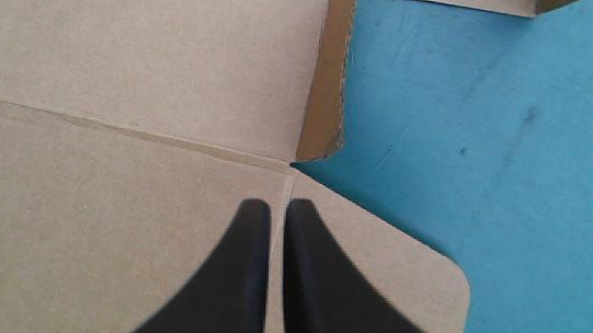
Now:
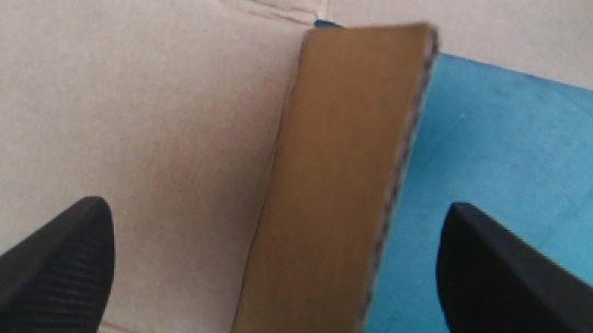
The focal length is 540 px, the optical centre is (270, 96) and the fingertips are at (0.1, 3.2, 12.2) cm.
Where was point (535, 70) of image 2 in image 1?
[450, 2]
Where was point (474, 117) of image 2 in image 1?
[422, 30]
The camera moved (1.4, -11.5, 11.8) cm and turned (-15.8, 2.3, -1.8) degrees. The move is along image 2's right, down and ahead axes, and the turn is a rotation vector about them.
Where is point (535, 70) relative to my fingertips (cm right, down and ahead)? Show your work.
Same point in image 1: (450, 2)
Lens distortion: small
Without the rotation = (450, 2) rotated by (15.8, -2.3, 1.8) degrees = (447, -155)
Disparity in y = -155 - 70 = -225 px
Pixels from centre = -155 - 96 = -251 px
Depth = (focal length * move down - pixels from centre * move ahead) / disparity = (540 * (-11.5) - (-251) * 11.8) / (-225) = (-6210 - (-2961.8)) / (-225) = -3248.2 / (-225) = 14.4 cm
Right of the camera = (x - centre x) * depth / focal length = (535 - 270) * 14.4 / 540 = 7.1 cm
Down from the camera = (y - centre y) * depth / focal length = (70 - 96) * 14.4 / 540 = -0.7 cm
Offset = (right, down, depth) - fingertips = (7.1, -0.7, 14.4) - (0.1, 3.2, 12.2) = (7.0, -3.9, 2.2) cm
Is that point where the fingertips would close? no
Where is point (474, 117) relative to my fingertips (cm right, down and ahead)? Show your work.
Same point in image 1: (422, 30)
Lens distortion: small
Without the rotation = (422, 30) rotated by (15.8, -2.3, 1.8) degrees = (414, -124)
Disparity in y = -124 - 117 = -241 px
Pixels from centre = -124 - 96 = -220 px
Depth = (focal length * move down - pixels from centre * move ahead) / disparity = (540 * (-11.5) - (-220) * 11.8) / (-241) = (-6210 - (-2596)) / (-241) = -3614 / (-241) = 15.0 cm
Right of the camera = (x - centre x) * depth / focal length = (474 - 270) * 15.0 / 540 = 5.7 cm
Down from the camera = (y - centre y) * depth / focal length = (117 - 96) * 15.0 / 540 = 0.6 cm
Offset = (right, down, depth) - fingertips = (5.7, 0.6, 15.0) - (0.1, 3.2, 12.2) = (5.6, -2.6, 2.8) cm
Is that point where the fingertips would close? no
